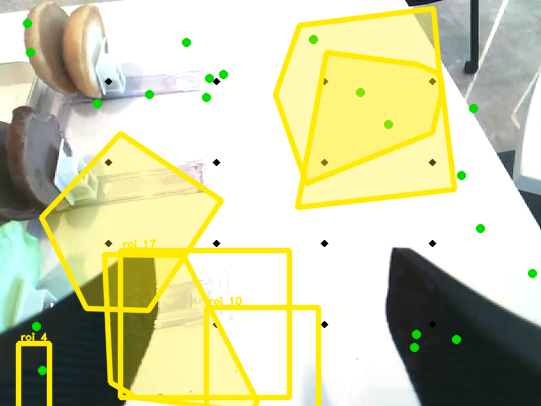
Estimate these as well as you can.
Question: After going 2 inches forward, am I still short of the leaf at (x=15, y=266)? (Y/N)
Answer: Y.

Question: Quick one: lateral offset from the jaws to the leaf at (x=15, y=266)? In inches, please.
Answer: 6.5 inches to the left.

